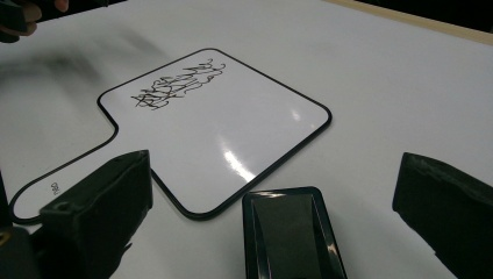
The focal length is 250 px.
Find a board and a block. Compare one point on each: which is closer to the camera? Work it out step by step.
Board: pixel (221, 122), depth ≈ 23.7 cm
Block: pixel (291, 236), depth ≈ 13.6 cm
Depths: 13.6 < 23.7
Closer to the camera: block
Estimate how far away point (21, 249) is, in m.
0.05
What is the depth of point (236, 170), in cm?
19.8
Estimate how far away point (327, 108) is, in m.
0.24
